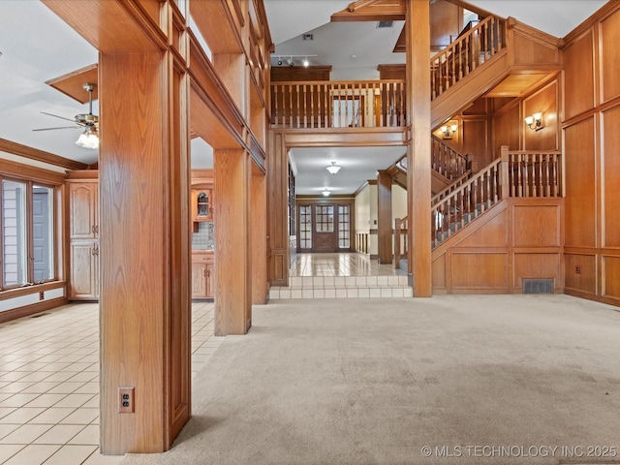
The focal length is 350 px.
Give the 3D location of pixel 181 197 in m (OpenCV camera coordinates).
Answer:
(-0.73, -0.20, 2.01)

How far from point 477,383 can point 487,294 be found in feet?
13.5

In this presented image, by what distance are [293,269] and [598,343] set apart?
544 cm

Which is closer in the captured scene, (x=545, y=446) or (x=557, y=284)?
(x=545, y=446)

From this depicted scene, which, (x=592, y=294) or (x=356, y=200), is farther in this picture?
(x=356, y=200)

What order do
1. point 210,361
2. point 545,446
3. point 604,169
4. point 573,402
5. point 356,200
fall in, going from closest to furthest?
point 545,446
point 573,402
point 210,361
point 604,169
point 356,200

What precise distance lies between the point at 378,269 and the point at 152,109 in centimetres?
653

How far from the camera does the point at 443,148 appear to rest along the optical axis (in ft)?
24.4

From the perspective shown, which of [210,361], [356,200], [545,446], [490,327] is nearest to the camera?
[545,446]

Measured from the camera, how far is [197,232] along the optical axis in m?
6.74

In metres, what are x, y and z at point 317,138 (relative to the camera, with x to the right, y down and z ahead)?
(0.13, -1.75, 6.54)

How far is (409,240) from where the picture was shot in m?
6.17

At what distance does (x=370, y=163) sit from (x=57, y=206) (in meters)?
6.21

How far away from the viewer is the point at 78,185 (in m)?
5.91

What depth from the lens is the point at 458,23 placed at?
8.50m

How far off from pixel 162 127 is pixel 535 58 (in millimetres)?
7119

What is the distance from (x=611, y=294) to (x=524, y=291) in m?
1.22

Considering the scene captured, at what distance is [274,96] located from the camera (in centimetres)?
668

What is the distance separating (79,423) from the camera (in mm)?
2154

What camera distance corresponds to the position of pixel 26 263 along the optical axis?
5.29 metres

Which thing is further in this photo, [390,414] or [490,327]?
[490,327]

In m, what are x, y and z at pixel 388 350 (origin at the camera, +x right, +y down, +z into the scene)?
(0.75, 1.12, 3.36)

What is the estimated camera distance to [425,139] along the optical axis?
6.14 meters
